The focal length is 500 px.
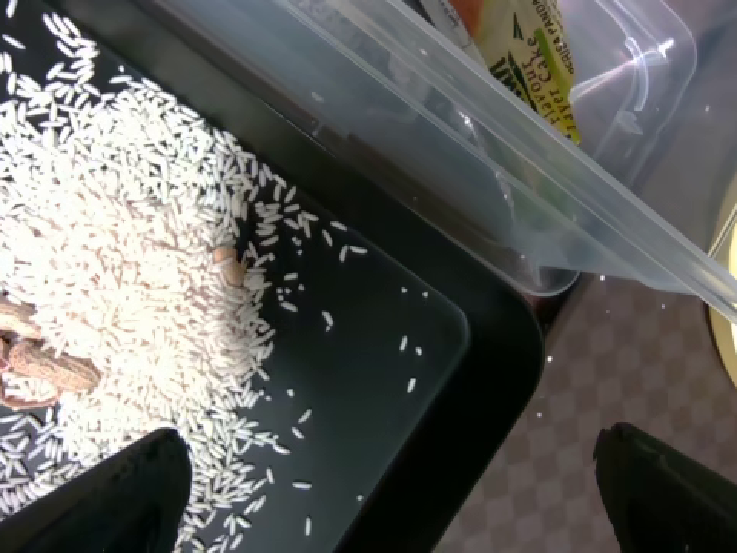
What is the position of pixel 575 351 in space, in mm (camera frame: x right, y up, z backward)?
(92, -33, -218)

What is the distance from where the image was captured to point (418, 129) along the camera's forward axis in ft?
0.478

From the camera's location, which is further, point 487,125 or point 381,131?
point 381,131

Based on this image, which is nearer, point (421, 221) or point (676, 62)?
point (421, 221)

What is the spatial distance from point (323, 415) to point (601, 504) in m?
0.139

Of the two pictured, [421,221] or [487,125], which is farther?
[421,221]

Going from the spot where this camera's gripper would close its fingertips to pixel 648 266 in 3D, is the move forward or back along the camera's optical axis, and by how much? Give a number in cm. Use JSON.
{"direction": "forward", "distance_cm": 2.6}

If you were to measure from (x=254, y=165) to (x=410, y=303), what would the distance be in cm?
8.0

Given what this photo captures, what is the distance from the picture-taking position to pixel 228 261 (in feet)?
0.603

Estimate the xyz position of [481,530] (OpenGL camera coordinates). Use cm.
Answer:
(4.9, -11.0, -21.3)

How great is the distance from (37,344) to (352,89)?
0.441ft

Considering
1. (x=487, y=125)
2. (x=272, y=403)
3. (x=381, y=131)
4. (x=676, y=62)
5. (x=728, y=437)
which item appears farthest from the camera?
(x=728, y=437)

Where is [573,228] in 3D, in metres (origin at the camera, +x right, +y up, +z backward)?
(0.056, 0.013, -0.135)

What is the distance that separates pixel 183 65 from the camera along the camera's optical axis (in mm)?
168

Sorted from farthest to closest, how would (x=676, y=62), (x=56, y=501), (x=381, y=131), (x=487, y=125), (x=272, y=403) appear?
(x=676, y=62) > (x=272, y=403) > (x=381, y=131) > (x=487, y=125) > (x=56, y=501)

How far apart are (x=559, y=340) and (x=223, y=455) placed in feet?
0.480

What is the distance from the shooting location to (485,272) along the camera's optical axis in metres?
0.171

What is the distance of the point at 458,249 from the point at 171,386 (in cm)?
11.3

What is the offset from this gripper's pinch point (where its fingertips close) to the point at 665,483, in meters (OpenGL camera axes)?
(0.040, 0.004, 0.026)

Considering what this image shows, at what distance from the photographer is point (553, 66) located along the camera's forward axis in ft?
0.591

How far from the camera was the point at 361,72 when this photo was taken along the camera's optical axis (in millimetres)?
128

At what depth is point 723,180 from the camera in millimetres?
224

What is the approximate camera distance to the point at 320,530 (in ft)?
0.650

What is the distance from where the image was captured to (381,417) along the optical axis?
0.201 m

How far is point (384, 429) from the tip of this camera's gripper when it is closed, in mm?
110

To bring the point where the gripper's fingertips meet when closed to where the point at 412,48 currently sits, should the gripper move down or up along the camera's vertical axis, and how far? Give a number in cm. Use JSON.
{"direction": "up", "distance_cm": 7.9}

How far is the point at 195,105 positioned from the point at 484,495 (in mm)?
193
